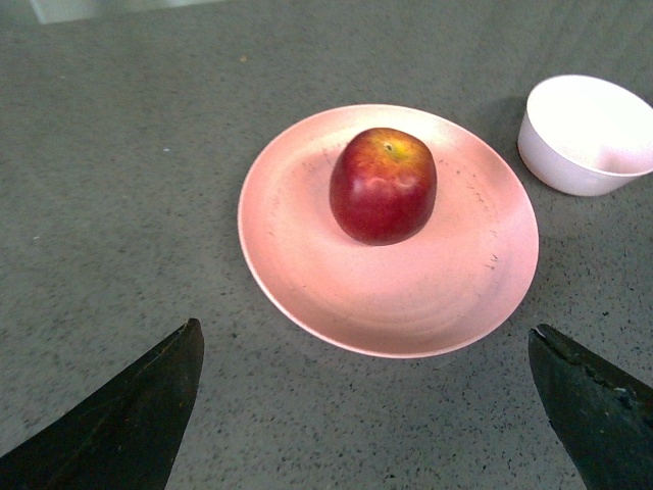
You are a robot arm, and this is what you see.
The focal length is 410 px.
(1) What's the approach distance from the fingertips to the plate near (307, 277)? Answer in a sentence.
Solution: Projected onto the approach axis, the distance from the fingertips to the plate near (307, 277) comes to 17.6 centimetres.
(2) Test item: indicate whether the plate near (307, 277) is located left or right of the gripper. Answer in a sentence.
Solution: To line up with the plate near (307, 277), the gripper must shift left.
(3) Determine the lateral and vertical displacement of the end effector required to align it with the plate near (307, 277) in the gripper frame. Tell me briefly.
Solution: The gripper should go 2.2 centimetres left and 9.9 centimetres down.
